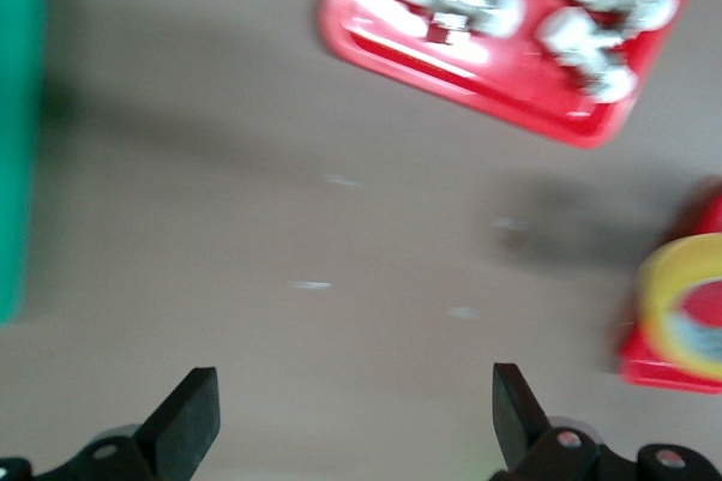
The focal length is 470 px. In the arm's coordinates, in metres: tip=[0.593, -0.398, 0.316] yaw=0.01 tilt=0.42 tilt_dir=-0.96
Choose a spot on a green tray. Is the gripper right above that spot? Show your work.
Green tray: pixel (22, 6)
Going straight down, the gripper lands at: (292, 127)
Gap right in the picture ~ -0.183 m
Gap up in the picture ~ 0.116 m
Picture right, in the arm's axes = (cos(yaw), sin(yaw)) = (cos(0.01), sin(0.01)) = (1.000, 0.010)
Picture up, in the arm's axes = (-sin(yaw), cos(yaw)) = (-0.010, 1.000)
Move = gap right * picture right + gap up * picture up = -0.183 * (1.000, 0.010) + 0.116 * (-0.010, 1.000) = (-0.184, 0.114) m
Target = tip + move = (0.593, -0.398) + (-0.184, 0.114) = (0.409, -0.284) m
Length of the move = sqrt((-0.184)**2 + 0.114**2) = 0.216 m
Lined up (within 0.02 m)? 0.216 >= 0.02, so no
